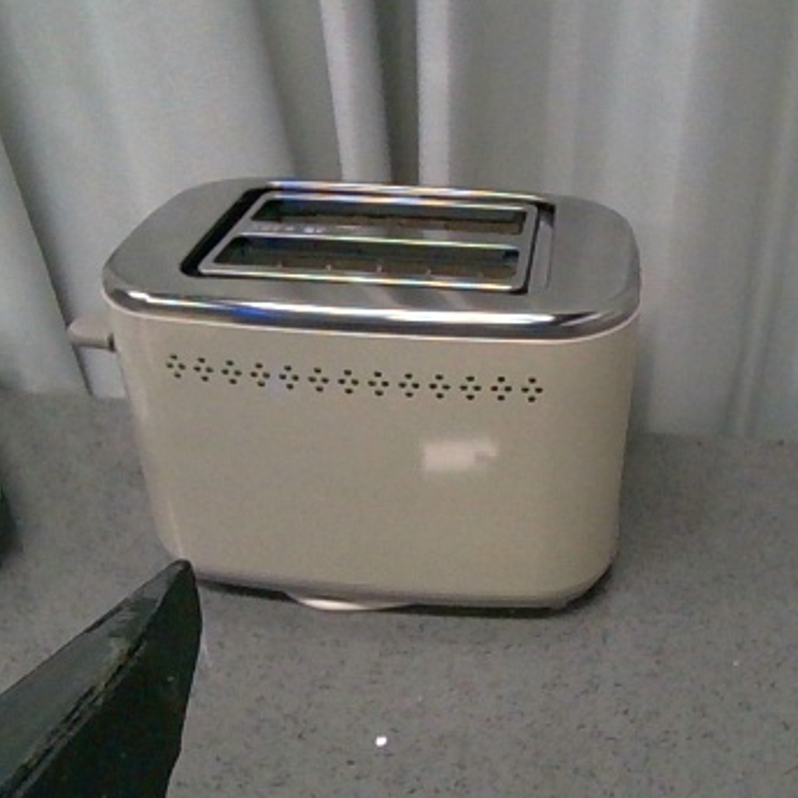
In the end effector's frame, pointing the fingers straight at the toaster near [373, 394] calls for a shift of 2.3 inches to the left and 5.5 inches down.
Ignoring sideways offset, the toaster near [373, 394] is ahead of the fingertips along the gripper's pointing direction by 10.7 inches.
